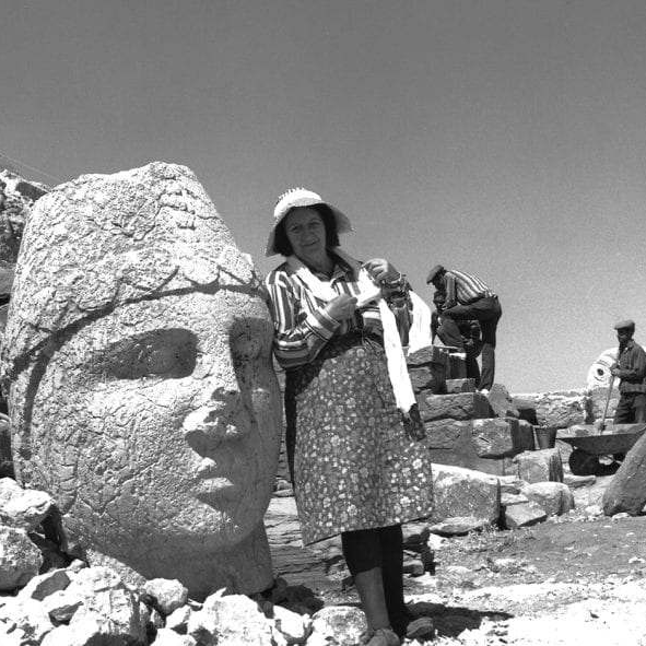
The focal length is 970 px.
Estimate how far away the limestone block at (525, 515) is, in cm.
746.9
